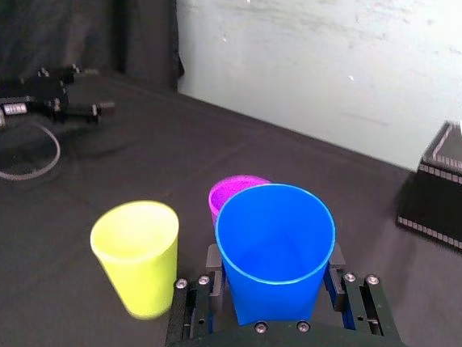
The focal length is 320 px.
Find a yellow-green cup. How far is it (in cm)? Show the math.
Position in the image: (134, 236)
Edge pixels: (134, 201), (134, 316)
Apparent size = 316 - 201 = 115 px
Real size ≈ 9.8 cm
Distance from the camera = focal length × real size / apparent size = 320 × 9.8 / 115 = 27.3 cm
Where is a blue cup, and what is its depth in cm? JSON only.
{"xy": [276, 232], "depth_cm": 19.2}
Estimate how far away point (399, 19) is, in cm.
63.9
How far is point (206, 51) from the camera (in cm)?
100.0
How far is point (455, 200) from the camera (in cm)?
32.2
